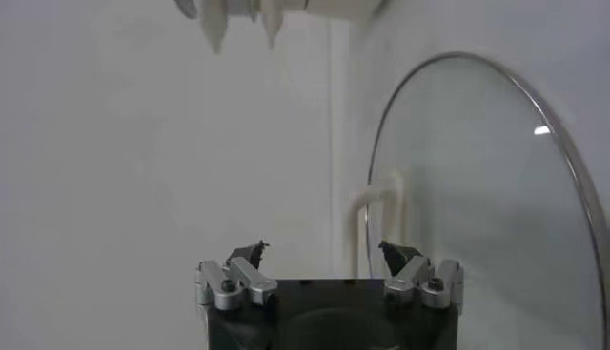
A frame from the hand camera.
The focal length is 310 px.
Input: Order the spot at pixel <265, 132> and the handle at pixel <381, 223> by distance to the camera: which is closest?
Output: the handle at pixel <381, 223>
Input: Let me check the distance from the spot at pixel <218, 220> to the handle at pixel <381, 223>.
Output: 35.9 centimetres
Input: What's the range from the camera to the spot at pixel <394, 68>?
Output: 33.7 centimetres
